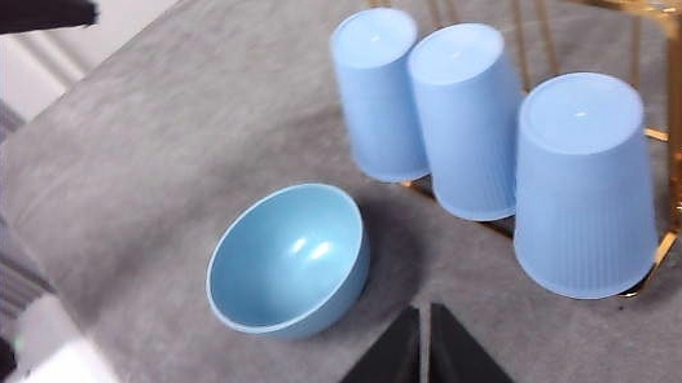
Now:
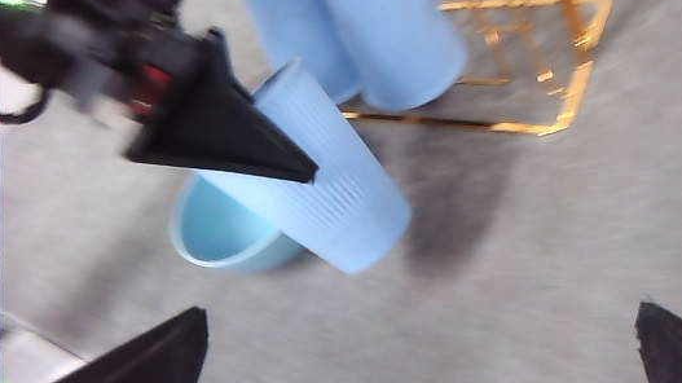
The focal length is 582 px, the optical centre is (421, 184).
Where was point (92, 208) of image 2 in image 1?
[145, 190]
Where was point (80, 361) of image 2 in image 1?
[90, 351]
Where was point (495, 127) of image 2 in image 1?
hidden
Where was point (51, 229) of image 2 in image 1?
[103, 196]
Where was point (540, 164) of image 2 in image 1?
[590, 327]
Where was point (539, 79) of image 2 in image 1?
hidden
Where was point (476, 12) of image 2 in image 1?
hidden
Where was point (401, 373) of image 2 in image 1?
out of view
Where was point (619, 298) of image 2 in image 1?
out of view
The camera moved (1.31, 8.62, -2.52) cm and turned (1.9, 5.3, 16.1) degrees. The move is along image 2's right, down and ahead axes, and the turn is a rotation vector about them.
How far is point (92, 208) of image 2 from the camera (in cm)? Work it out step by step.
In image 1: (145, 190)
Lens distortion: small
Without the rotation = (145, 190) rotated by (-1.9, -5.3, -16.1) degrees = (92, 298)
Shift in y = 298 - 208 = 90 px
Pixels from centre = 298 - 184 = 114 px
Depth = (focal length · move down - pixels from centre · move ahead) / shift = (582 · 8.62 - 114 · (-2.52)) / 90 = (5016.84 - (-287.28)) / 90 = 5304.12 / 90 = 58.9 cm
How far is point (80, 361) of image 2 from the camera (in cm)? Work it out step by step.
In image 1: (90, 351)
Lens distortion: small
Without the rotation = (90, 351) rotated by (-1.9, -5.3, -16.1) degrees = (78, 481)
Shift in y = 481 - 361 = 120 px
Pixels from centre = 481 - 184 = 297 px
Depth = (focal length · move down - pixels from centre · move ahead) / shift = (582 · 8.62 - 297 · (-2.52)) / 120 = (5016.84 - (-748.44)) / 120 = 5765.28 / 120 = 48.0 cm
